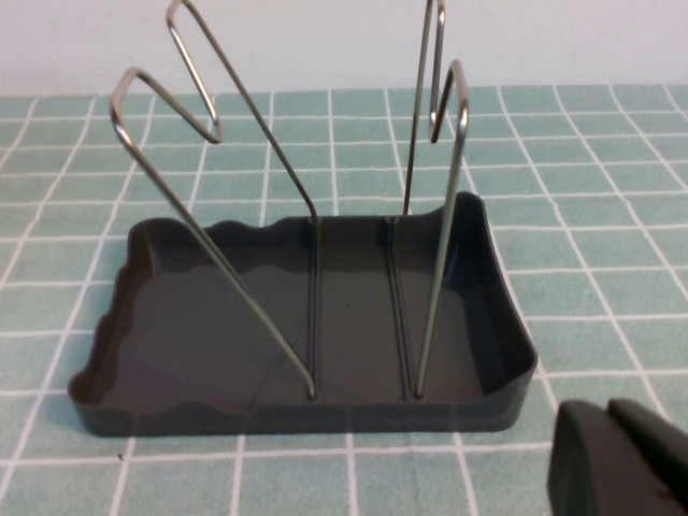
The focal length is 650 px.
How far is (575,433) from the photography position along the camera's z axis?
0.343 ft

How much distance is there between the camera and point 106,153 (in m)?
0.59

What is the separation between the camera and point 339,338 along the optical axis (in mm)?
428

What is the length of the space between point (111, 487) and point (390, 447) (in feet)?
0.49

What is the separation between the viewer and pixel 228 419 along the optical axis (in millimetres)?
360

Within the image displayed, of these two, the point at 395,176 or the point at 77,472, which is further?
the point at 395,176

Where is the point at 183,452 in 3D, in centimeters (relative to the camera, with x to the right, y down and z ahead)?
(-8.8, 9.9, 36.2)

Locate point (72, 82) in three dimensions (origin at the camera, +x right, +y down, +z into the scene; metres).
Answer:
(-0.278, -0.196, 0.679)

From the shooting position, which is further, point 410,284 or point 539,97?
point 539,97

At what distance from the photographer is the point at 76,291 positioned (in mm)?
460

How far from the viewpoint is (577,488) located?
0.328ft

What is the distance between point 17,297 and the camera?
0.46 metres

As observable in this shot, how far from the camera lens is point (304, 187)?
56.5cm

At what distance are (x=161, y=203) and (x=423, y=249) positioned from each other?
220 mm

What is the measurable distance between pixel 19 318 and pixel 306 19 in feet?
1.28
